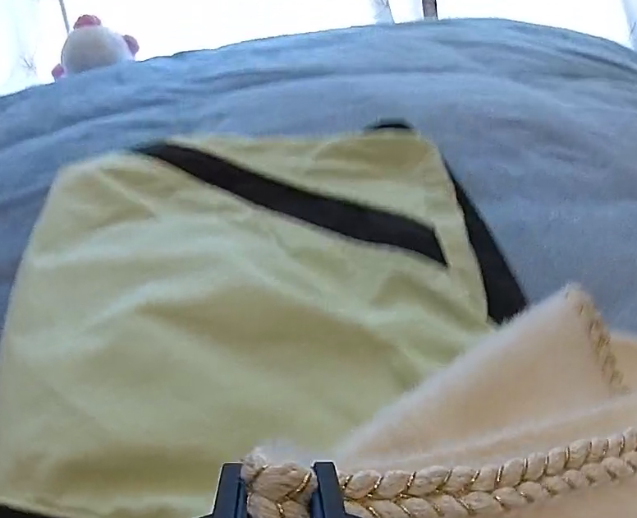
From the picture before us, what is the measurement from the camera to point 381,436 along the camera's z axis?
17.1 centimetres

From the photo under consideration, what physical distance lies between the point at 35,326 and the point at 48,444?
0.246 ft

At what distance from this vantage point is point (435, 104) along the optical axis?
0.527m

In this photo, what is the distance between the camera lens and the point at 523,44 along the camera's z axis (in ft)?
2.635

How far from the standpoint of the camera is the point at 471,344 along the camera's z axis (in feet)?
0.732

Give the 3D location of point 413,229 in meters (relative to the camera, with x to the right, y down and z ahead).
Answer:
(0.054, -0.017, 0.285)

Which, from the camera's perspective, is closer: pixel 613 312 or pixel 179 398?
pixel 179 398

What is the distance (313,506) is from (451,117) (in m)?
0.468

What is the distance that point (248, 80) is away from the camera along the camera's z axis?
661 mm

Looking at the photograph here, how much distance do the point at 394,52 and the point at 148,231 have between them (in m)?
0.604

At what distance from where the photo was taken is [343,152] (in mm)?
353

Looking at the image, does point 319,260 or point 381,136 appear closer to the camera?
point 319,260

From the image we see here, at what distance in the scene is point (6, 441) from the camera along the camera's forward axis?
174mm

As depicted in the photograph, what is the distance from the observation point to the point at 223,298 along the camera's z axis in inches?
9.21

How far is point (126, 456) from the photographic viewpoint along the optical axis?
6.77 inches

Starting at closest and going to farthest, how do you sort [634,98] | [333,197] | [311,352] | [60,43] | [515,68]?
[311,352], [333,197], [634,98], [515,68], [60,43]

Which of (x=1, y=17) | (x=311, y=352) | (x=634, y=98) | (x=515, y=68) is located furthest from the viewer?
(x=1, y=17)

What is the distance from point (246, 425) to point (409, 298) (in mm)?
109

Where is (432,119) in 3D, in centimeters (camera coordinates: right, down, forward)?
(11.6, -14.4, 49.4)

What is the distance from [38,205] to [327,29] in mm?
822

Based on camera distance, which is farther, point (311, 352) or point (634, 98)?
point (634, 98)

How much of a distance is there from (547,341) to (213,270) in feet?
0.535

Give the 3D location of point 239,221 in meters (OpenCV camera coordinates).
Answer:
(-0.048, -0.023, 0.307)
